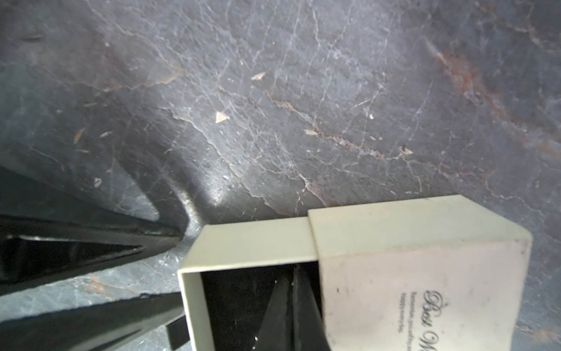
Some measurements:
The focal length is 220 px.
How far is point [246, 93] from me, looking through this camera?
0.100 m.

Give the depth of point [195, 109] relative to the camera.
0.103 m.

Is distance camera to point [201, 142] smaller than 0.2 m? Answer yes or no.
Yes.

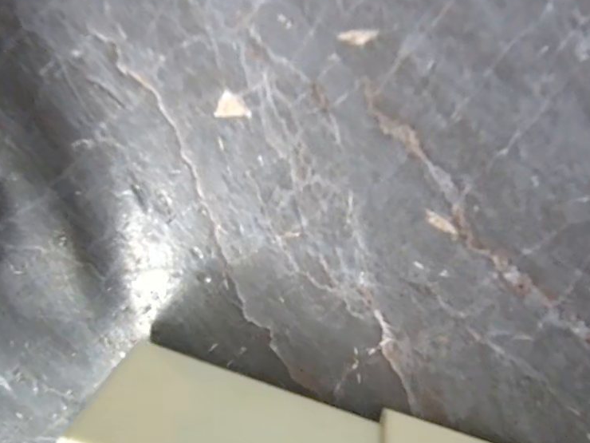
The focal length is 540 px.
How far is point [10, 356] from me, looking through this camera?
0.117 m.

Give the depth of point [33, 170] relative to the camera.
0.104 m.

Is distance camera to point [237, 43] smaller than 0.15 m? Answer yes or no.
Yes.

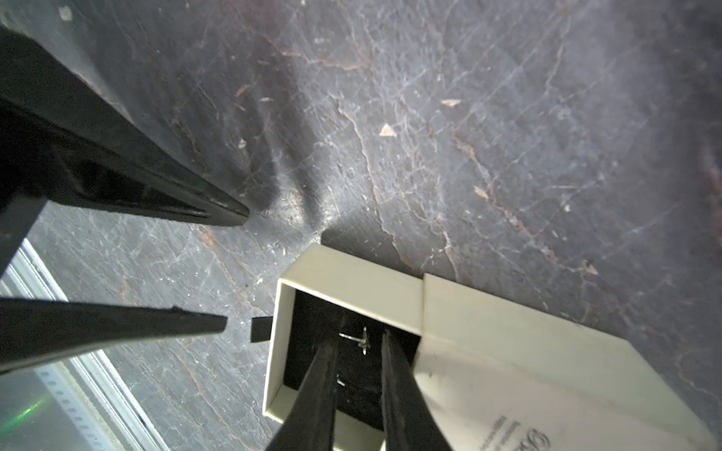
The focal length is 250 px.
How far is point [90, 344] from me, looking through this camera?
0.066 m.

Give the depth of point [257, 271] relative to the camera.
0.139 m.

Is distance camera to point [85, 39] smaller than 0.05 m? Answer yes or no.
No.

